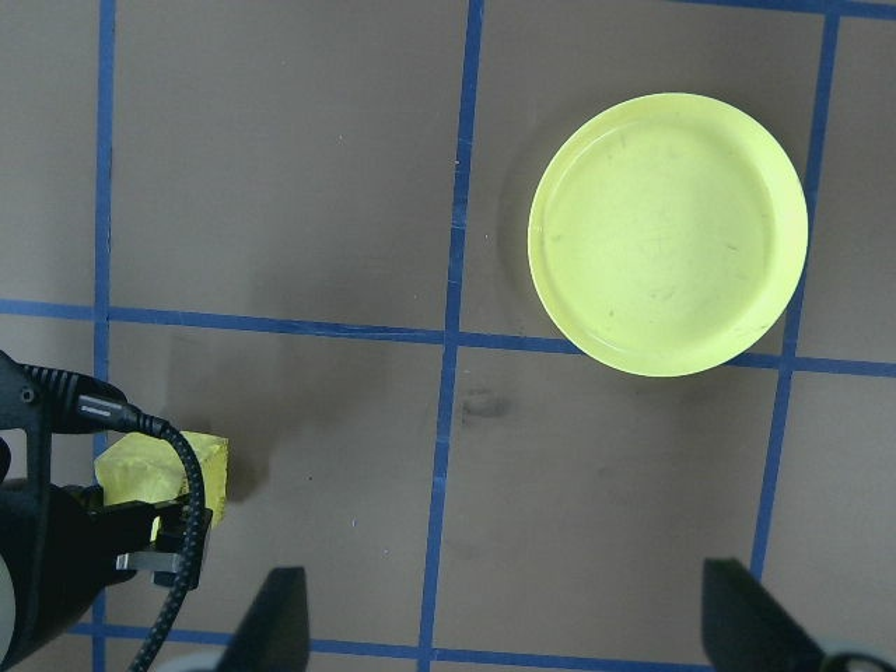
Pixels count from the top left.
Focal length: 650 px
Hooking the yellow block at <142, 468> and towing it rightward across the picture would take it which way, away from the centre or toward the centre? Toward the centre.
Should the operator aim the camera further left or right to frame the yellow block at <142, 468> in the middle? Left.
